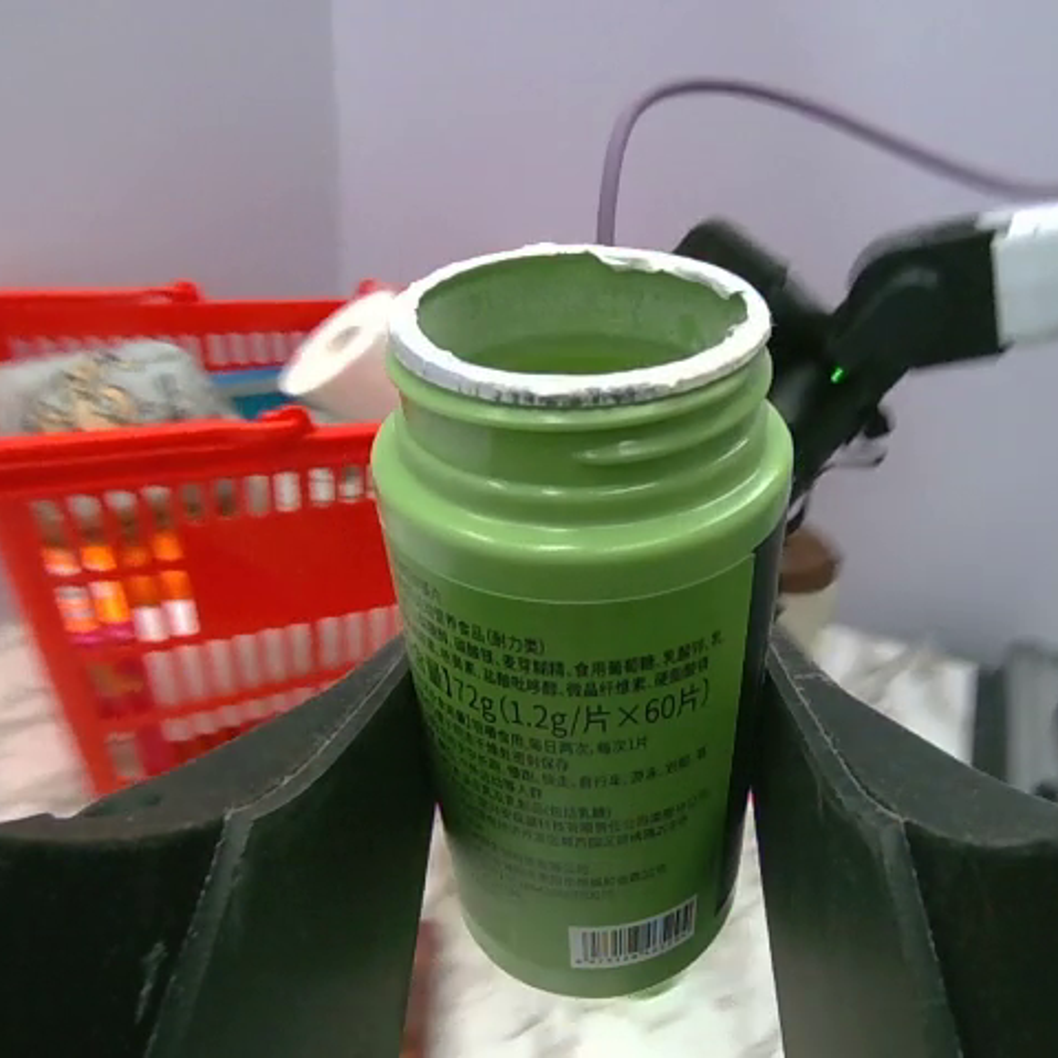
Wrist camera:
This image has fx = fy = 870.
Q: length the green pill bottle please
(Unit: mm) No need to be exact.
A: 105mm
Q: What does the green pill bottle measure across? (Unit: mm) No need to be exact.
A: 45mm
